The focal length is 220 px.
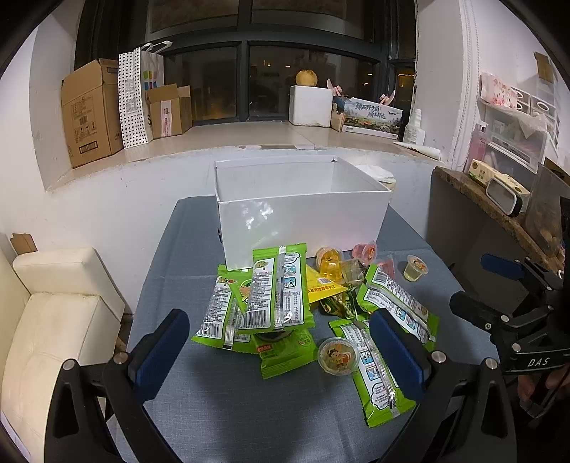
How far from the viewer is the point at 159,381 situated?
0.220 ft

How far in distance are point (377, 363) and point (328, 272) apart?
14.7cm

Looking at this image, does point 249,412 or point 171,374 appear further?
point 171,374

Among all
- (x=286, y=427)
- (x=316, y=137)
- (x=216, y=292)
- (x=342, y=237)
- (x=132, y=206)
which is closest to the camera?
(x=286, y=427)

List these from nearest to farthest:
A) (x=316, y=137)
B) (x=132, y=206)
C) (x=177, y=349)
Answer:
(x=177, y=349), (x=132, y=206), (x=316, y=137)

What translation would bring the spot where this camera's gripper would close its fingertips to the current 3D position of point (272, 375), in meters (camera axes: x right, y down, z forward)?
(-0.009, 0.098, 0.067)

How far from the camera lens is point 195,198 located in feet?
1.774

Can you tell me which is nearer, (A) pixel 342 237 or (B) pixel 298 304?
(B) pixel 298 304

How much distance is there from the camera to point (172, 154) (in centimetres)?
47.0

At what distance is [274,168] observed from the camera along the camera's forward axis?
0.462m

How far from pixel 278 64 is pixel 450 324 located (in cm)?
113.4

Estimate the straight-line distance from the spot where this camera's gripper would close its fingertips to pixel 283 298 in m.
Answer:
0.099

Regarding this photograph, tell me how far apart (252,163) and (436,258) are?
44.6 cm

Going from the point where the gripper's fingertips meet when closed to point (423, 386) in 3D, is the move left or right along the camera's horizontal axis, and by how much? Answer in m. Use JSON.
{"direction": "right", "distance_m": 0.050}

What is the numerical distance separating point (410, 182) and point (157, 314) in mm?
786

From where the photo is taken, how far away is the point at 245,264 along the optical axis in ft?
1.116

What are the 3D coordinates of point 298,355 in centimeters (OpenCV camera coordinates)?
(1.8, 11.9, 21.8)

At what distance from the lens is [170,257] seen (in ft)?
1.181

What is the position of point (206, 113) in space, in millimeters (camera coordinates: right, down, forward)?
(-357, -634, 860)

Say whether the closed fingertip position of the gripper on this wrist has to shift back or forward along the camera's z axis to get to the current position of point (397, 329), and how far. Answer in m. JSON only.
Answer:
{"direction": "back", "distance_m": 0.047}

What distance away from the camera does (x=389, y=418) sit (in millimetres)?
161

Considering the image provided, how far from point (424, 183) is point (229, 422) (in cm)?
84.8

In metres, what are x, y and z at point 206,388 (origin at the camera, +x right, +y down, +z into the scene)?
(-0.083, 0.157, 0.197)

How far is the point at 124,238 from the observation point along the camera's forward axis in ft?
1.882

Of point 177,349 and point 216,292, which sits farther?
point 216,292

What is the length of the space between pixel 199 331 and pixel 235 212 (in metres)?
0.157

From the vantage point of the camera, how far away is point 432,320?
0.259m
